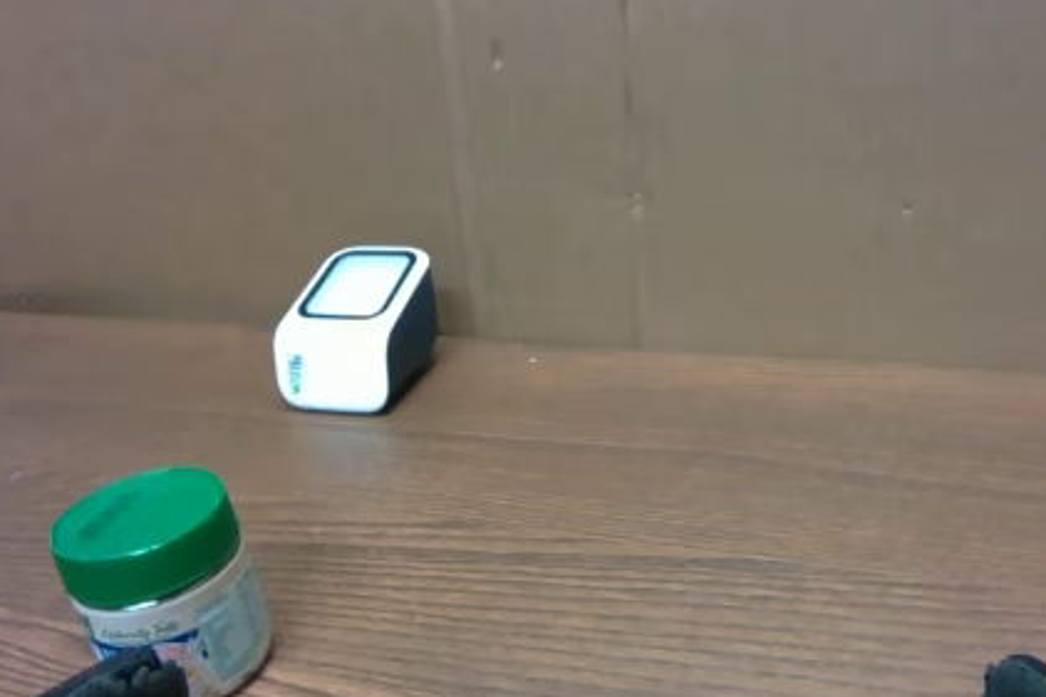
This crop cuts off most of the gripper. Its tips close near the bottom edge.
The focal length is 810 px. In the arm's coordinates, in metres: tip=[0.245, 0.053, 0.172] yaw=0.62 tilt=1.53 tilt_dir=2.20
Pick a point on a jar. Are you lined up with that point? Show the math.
Jar: pixel (149, 554)
Spot straight below the gripper: below the image
Error right in the image ≈ -0.174 m
Error up in the image ≈ 0.169 m
Image right, in the arm's axes = (cos(yaw), sin(yaw)) = (cos(0.62), sin(0.62)) = (0.814, 0.581)
Image up, in the arm's axes = (-sin(yaw), cos(yaw)) = (-0.581, 0.814)
Move = error right × image right + error up × image up = -0.174 × (0.814, 0.581) + 0.169 × (-0.581, 0.814) = (-0.240, 0.036) m
Target = tip + move = (0.245, 0.053) + (-0.240, 0.036) = (0.005, 0.089) m
Length of the move = √((-0.240)² + 0.036²) = 0.243 m
Lined up (within 0.02 m)? 0.243 ≥ 0.02, so no
